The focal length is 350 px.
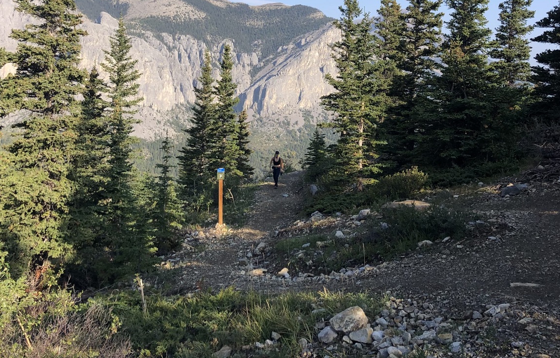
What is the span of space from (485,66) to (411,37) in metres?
6.61

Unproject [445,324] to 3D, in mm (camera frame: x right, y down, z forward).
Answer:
(2082, 1819, 4382)

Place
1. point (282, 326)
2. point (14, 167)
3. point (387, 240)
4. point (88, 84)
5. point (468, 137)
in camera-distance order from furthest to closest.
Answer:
point (88, 84) → point (468, 137) → point (14, 167) → point (387, 240) → point (282, 326)

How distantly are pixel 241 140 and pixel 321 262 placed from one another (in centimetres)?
3042

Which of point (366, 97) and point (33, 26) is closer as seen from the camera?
point (33, 26)

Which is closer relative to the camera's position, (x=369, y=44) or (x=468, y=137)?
(x=468, y=137)

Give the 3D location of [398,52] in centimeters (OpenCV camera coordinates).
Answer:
(699, -740, 2045)

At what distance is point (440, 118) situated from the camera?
14.5 metres

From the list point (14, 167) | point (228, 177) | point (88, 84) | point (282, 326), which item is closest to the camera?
point (282, 326)

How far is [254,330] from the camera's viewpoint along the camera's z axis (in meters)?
5.06

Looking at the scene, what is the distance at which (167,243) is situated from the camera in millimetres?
12563

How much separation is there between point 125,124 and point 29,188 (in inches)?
484

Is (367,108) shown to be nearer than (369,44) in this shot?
Yes

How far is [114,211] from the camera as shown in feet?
34.6

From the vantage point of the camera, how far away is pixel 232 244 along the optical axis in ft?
42.1

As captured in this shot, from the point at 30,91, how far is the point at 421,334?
12.8 meters

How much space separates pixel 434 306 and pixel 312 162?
25104 millimetres

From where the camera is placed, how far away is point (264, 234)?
13690 millimetres

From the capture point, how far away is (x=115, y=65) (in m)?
24.0

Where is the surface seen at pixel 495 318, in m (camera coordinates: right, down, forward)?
(2.59, 1.68, 4.20)

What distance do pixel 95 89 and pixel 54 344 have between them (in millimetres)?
19831

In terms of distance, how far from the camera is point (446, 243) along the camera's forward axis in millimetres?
7578

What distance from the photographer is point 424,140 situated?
15281 millimetres
